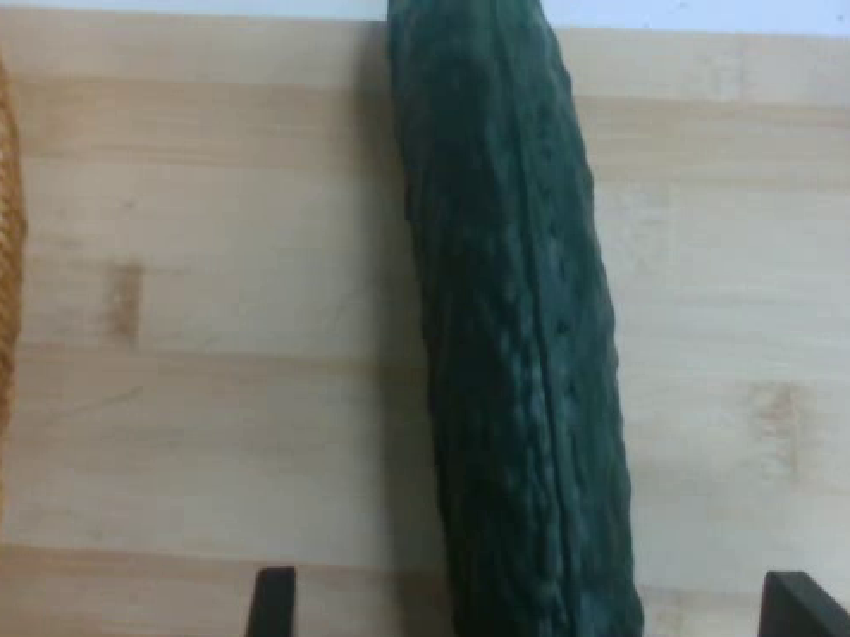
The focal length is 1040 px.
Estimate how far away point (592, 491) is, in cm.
19.1
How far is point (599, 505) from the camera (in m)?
0.191
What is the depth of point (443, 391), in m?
0.206
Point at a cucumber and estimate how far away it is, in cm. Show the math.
Pixel: (534, 491)
Edge pixels: (428, 389), (614, 368)
Apparent size = √((614 − 428)² + (389 − 368)²) = 187 px
Physical size ≈ 3.6 cm
Distance from the camera = focal length × physical size / apparent size = 1040 × 3.6 / 187 = 20.0 cm
